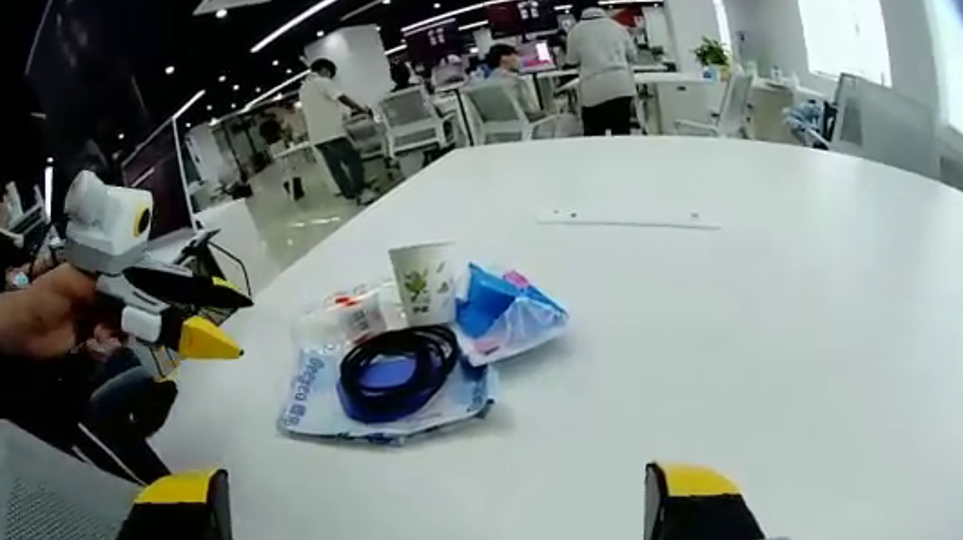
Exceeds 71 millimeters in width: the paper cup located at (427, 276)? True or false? False.
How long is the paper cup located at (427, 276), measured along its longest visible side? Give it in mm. Approximately 78 millimeters.
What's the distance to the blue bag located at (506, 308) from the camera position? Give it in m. Roughly 0.340 meters from the viewpoint.
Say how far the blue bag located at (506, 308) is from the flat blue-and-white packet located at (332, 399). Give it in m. Estimated: 0.187 meters.
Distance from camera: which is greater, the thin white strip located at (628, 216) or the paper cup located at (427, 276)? the thin white strip
